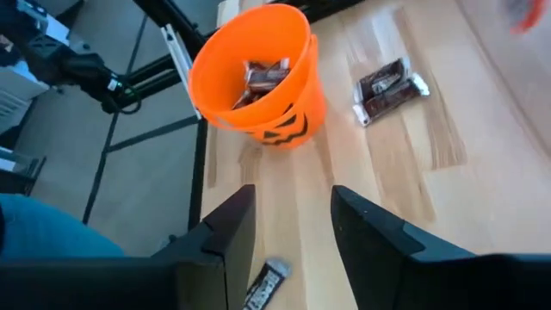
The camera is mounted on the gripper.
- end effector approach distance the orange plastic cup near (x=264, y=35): 28 cm
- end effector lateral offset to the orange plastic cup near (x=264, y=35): left 2 cm
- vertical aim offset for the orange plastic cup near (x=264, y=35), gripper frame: up 7 cm
